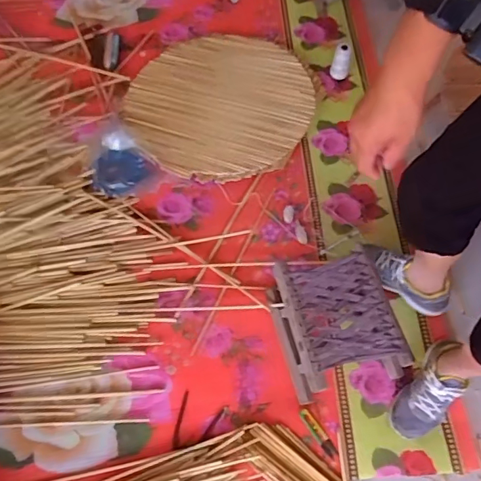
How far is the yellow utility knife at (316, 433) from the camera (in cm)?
103.8
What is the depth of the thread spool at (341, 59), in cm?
143.3
